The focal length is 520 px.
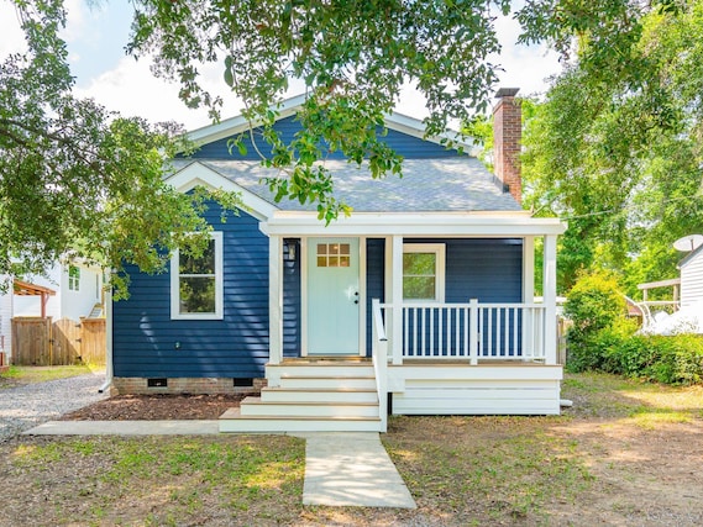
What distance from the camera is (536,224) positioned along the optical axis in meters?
7.74

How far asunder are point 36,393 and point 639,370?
40.9 ft

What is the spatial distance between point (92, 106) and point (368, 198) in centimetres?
474

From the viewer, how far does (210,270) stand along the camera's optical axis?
8.75 metres

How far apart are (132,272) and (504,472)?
6602 millimetres

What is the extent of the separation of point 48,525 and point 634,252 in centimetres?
2953

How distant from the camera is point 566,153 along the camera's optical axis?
10492 mm

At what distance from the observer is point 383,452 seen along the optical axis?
18.4ft

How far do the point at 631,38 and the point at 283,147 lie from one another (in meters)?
3.46

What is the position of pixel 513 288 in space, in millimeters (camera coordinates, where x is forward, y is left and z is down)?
(9222, -2826, 432)

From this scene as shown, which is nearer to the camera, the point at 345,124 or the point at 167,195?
the point at 345,124

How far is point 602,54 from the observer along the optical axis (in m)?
5.02

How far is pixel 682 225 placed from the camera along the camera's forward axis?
25089 mm

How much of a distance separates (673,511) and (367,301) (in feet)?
18.1

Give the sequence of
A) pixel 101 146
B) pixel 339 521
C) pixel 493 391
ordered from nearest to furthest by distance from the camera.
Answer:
pixel 339 521 < pixel 101 146 < pixel 493 391

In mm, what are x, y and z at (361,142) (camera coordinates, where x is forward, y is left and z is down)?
(4422, -82, -1025)

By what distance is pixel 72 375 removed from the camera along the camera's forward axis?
1274 centimetres

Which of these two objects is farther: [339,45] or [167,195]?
[167,195]

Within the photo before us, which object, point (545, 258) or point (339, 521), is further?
point (545, 258)

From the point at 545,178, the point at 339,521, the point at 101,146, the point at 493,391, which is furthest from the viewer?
the point at 545,178

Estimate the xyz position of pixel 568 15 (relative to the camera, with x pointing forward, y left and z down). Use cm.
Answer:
(503, -207, -236)

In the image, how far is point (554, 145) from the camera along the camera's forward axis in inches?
415

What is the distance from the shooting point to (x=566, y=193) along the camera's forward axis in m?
20.1
